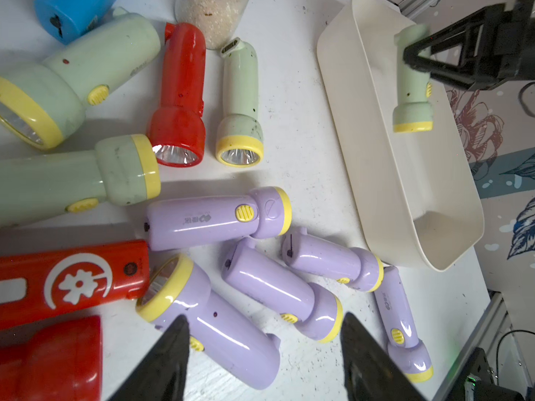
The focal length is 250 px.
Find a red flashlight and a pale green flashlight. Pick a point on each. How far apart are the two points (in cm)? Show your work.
Red flashlight: at (176, 127), depth ≈ 18.5 cm
Pale green flashlight: at (240, 133), depth ≈ 21.6 cm
Gap across the image ≈ 4.5 cm
Depth gap = 21.6 - 18.5 = 3.1 cm
Straight-line distance = √(gap across the image² + depth gap²) = √(4.5² + 3.1²) = 5.5 cm
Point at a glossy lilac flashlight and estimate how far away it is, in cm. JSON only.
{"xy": [307, 306], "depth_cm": 22.3}
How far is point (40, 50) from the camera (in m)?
0.182
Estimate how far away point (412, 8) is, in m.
0.662
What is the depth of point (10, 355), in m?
0.123
